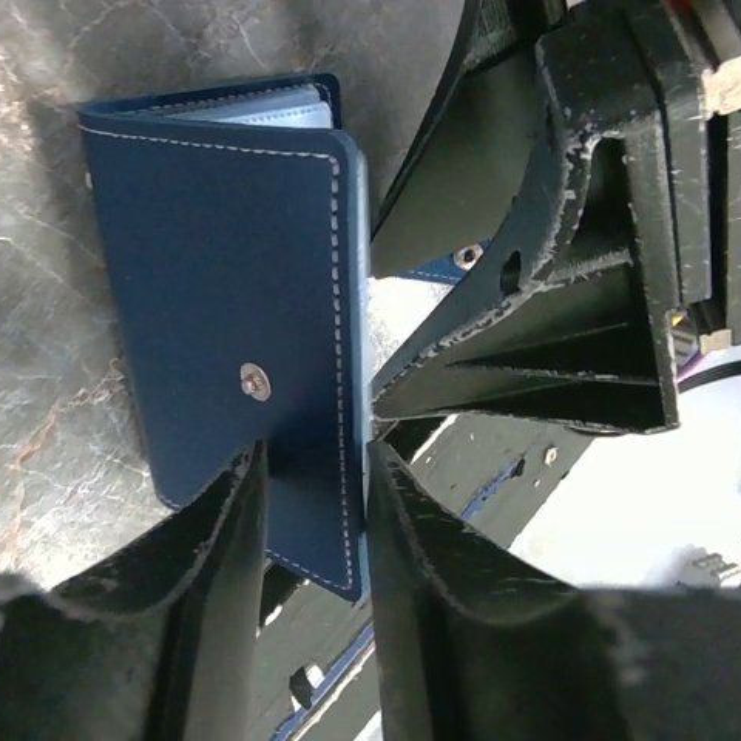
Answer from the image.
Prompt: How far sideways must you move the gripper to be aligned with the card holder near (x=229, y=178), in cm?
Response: 1.6 centimetres left

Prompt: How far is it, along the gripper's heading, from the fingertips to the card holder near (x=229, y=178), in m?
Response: 0.029 metres

